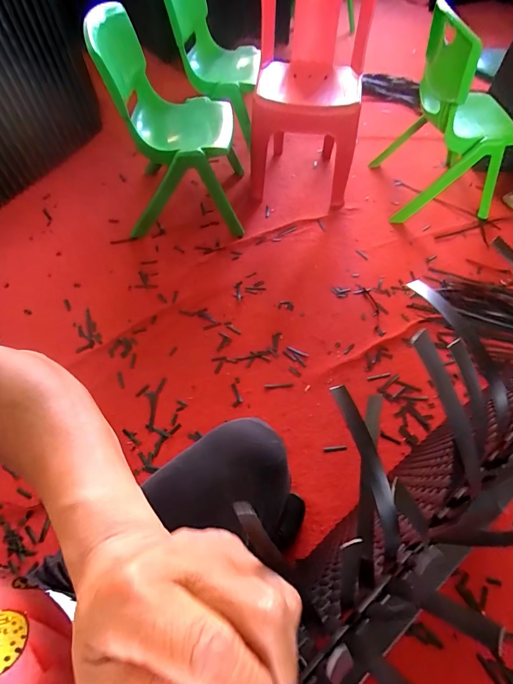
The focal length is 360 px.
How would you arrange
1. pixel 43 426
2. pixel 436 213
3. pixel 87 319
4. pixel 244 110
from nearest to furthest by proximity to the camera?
pixel 43 426, pixel 87 319, pixel 436 213, pixel 244 110

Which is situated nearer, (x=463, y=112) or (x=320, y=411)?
(x=320, y=411)

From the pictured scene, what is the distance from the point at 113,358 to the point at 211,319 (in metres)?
0.287

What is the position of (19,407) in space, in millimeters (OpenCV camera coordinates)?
(-163, 45, 248)

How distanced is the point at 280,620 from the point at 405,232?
128.9 cm

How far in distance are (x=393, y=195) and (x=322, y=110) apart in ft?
1.529

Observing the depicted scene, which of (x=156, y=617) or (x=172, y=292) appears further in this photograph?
(x=172, y=292)

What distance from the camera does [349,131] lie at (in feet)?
3.758

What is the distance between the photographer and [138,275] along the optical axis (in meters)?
1.113

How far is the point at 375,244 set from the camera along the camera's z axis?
3.948 feet

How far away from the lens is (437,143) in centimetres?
146.4

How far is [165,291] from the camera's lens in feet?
3.572

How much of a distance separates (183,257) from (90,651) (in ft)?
3.641

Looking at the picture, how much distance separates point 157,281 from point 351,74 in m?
0.863

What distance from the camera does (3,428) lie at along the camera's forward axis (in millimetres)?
244

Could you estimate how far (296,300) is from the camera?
1075 mm

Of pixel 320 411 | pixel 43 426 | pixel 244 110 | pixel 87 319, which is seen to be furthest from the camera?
pixel 244 110

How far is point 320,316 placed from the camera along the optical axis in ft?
3.451

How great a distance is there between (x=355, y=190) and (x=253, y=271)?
21.54 inches

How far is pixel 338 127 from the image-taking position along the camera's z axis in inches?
44.19

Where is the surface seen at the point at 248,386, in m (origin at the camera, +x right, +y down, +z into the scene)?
(-0.020, 0.118, 0.932)

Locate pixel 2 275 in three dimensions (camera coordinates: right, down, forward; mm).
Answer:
(-837, -218, 1201)

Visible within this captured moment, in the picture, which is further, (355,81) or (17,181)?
(17,181)
